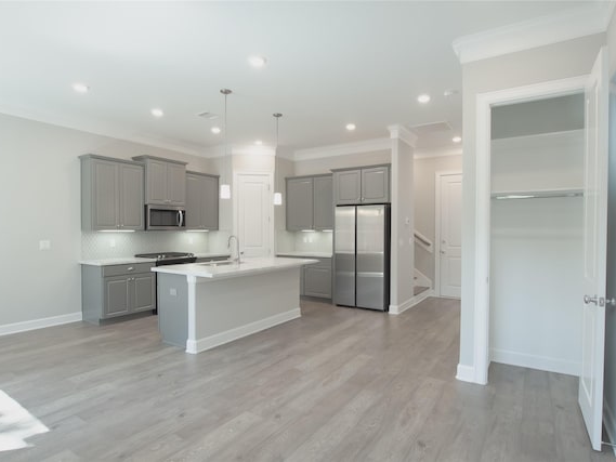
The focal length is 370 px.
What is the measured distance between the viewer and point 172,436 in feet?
7.70

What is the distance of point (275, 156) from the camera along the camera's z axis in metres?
7.16

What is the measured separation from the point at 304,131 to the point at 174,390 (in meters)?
4.31

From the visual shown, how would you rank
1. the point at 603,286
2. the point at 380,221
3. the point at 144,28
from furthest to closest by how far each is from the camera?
the point at 380,221 → the point at 144,28 → the point at 603,286

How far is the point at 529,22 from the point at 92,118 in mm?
5416

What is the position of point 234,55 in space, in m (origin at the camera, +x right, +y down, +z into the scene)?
(-0.68, -1.61, 3.36)

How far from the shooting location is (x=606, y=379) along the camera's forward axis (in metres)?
2.59

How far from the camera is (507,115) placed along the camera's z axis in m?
3.53

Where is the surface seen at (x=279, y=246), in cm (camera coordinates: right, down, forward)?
(-57, 30, 736)

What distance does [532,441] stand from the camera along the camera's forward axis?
2.32 meters

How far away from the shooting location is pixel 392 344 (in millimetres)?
4277

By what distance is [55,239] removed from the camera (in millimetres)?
5017

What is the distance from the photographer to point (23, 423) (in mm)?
2501

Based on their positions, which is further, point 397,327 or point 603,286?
point 397,327

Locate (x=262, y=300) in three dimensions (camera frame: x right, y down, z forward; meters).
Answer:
(-0.60, 0.92, 4.84)

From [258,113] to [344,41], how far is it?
7.04ft

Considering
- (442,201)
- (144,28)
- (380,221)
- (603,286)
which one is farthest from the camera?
(442,201)

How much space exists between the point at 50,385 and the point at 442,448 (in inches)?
123

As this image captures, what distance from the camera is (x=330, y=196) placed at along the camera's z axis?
272 inches

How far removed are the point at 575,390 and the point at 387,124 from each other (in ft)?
13.2

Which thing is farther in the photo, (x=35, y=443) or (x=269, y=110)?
(x=269, y=110)

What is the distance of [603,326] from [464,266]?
1139 millimetres

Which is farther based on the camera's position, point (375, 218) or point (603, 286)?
point (375, 218)
